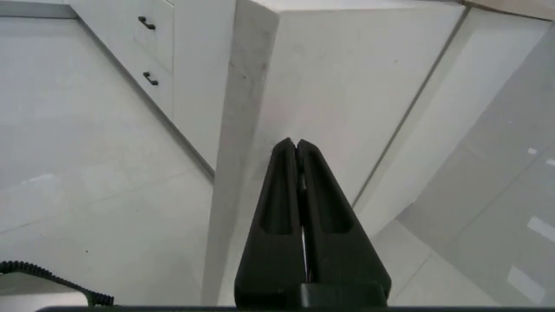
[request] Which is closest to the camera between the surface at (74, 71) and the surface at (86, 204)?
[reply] the surface at (86, 204)
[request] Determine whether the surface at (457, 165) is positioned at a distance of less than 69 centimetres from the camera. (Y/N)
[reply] N
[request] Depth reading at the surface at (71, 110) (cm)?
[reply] 121.0 centimetres
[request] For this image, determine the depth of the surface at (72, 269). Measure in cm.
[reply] 71.8 centimetres
